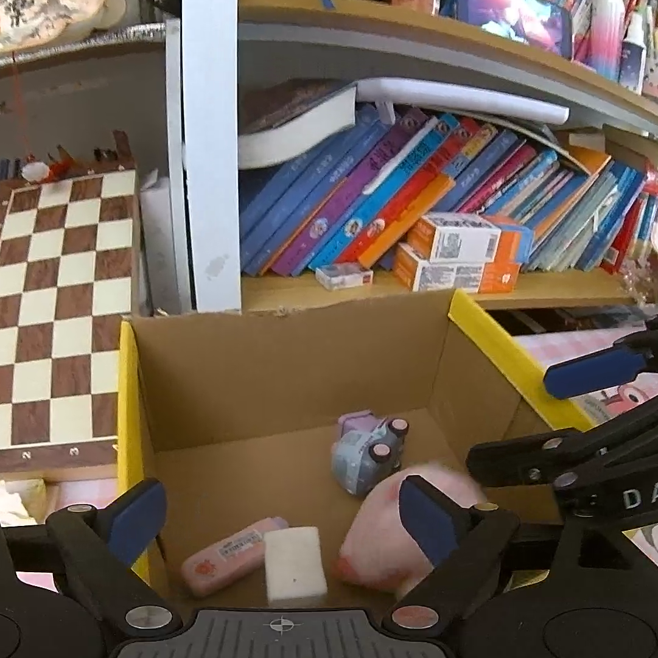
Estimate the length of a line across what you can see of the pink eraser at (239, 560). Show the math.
Physical size ≈ 2.6 cm
Edges: (227, 536), (247, 575)
Size in pixels = √((247 − 227)² + (575 − 536)²) = 44 px
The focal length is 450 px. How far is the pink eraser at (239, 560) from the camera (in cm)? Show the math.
Depth = focal length × physical size / size in pixels = 450 × 2.6 / 44 = 26.6 cm
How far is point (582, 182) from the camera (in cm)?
47.0
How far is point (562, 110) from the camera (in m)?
0.327
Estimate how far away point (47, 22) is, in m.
0.213
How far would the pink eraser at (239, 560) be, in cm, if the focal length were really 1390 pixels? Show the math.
Depth = focal length × physical size / size in pixels = 1390 × 2.6 / 44 = 82.1 cm
